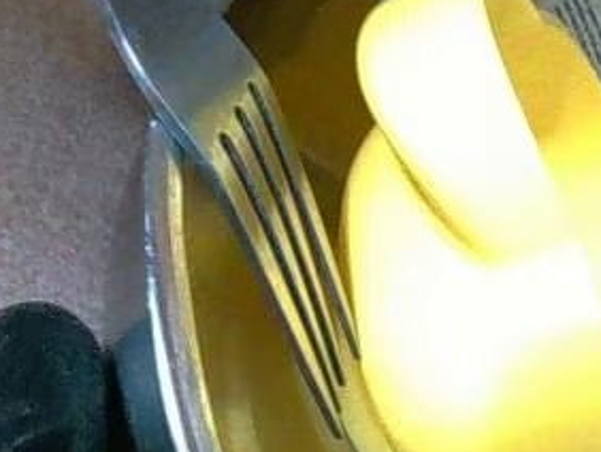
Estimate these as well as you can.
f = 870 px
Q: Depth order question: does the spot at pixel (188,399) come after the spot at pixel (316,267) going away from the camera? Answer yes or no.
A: No
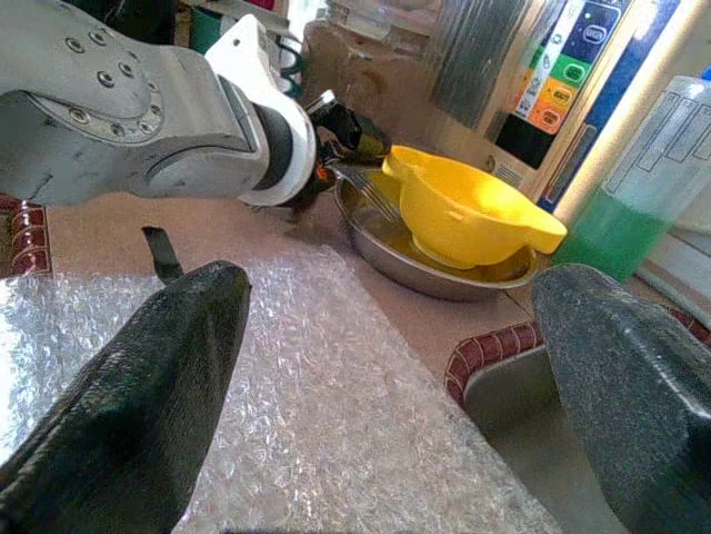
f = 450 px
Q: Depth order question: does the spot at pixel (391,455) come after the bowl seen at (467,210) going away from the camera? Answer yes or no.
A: No
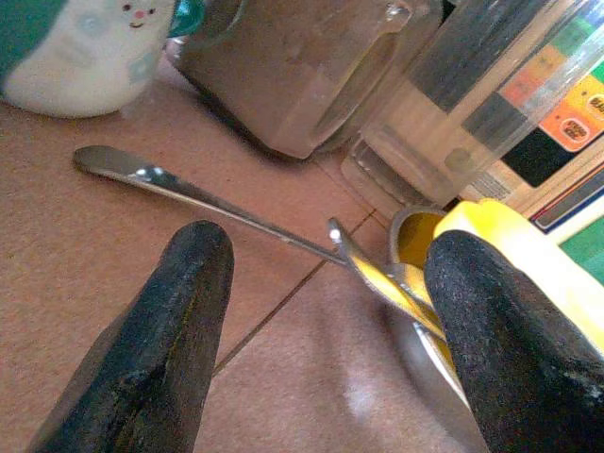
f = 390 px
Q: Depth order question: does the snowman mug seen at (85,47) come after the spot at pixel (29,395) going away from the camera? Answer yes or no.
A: Yes
